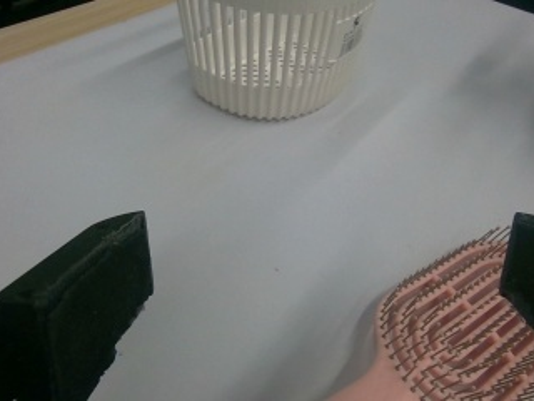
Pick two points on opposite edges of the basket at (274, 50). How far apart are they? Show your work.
Real size ≈ 12.2 cm
Edges: (189, 60), (354, 60)
Size in pixels = 354 − 189 = 165 px
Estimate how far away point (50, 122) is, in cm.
25.2
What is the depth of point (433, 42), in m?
0.399
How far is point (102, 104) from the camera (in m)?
0.271
